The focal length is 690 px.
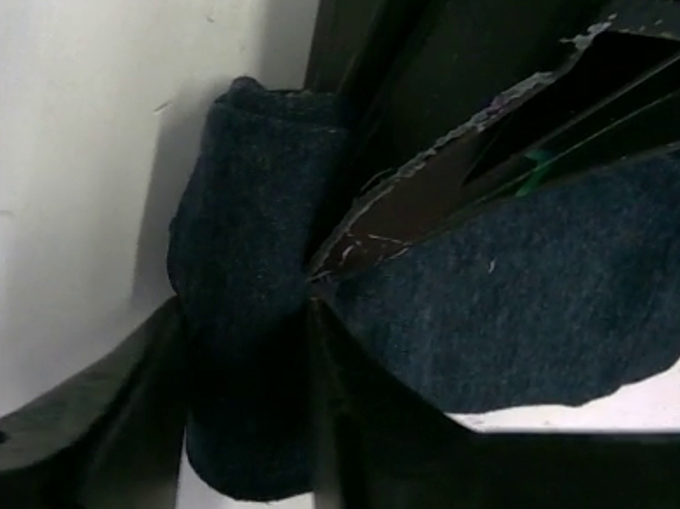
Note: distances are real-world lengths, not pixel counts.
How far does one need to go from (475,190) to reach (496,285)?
0.054 metres

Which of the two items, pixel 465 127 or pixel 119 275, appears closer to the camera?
pixel 465 127

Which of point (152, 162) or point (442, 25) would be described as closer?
point (442, 25)

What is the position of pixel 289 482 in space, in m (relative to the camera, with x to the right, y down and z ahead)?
(-0.011, 0.047, 0.144)

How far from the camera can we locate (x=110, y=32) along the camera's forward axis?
128 mm

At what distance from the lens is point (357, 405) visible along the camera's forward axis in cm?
8.8

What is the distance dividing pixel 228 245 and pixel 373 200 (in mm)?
29

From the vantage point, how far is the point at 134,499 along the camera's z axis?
3.43 inches

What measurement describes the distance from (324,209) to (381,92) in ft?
0.083

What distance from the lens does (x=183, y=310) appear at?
0.134 meters

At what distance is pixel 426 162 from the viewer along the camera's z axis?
115mm

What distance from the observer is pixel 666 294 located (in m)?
0.199

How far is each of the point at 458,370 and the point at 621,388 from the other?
0.206 ft

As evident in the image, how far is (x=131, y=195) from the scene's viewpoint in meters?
0.142

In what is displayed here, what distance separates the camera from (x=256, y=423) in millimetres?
139

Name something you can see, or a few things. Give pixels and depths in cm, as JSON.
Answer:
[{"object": "thick roll", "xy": [247, 251], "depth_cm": 13.0}, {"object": "navy sock", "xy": [569, 285], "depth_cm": 19.0}]

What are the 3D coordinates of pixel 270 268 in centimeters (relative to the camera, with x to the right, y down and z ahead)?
(-1.4, 0.3, 13.2)

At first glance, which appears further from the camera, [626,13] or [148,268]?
[148,268]
